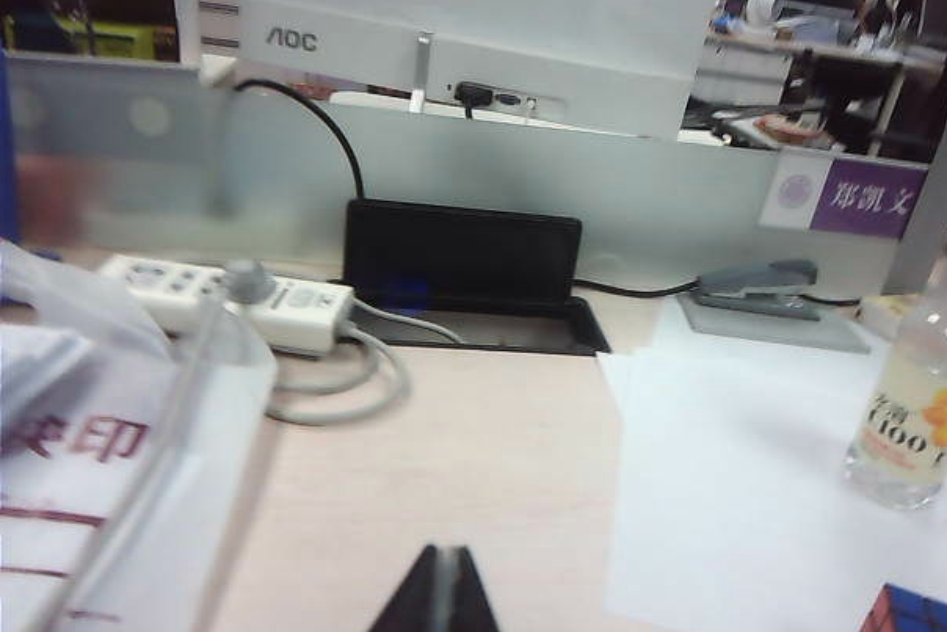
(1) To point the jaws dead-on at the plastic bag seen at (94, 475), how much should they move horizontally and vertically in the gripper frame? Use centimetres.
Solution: 21.5 centimetres left and 19.7 centimetres down.
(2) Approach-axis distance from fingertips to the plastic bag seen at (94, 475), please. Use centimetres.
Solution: ~21.2 centimetres.
